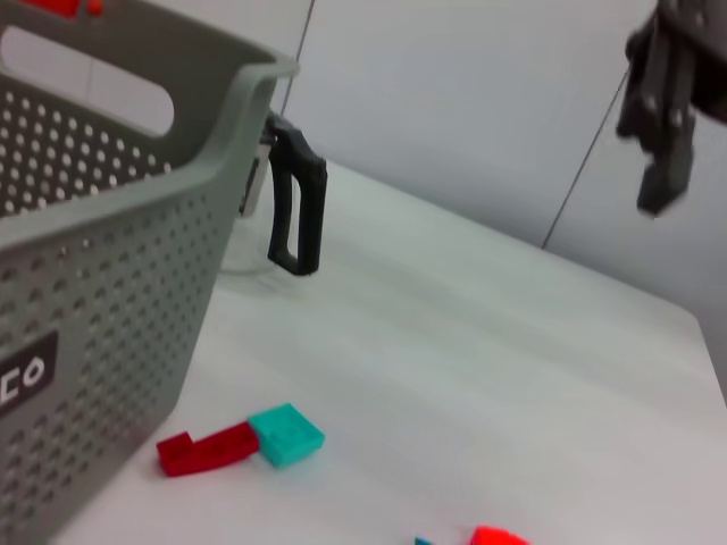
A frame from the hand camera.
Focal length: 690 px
[INFO] camera range to the teal block at pixel (286,434) (centimeters): 37
[INFO] distance camera to the spot at (517,243) (centimeters): 86
[INFO] farther from lens, the spot at (553,132) or the bin wall at pixel (92,285): spot at (553,132)
[INFO] depth reading for the spot at (57,399) (centimeters): 23
[INFO] the spot at (206,458)/the spot at (601,125) closer to camera: spot at (206,458)
[INFO] the spot at (634,491) range from camera (centimeters): 45
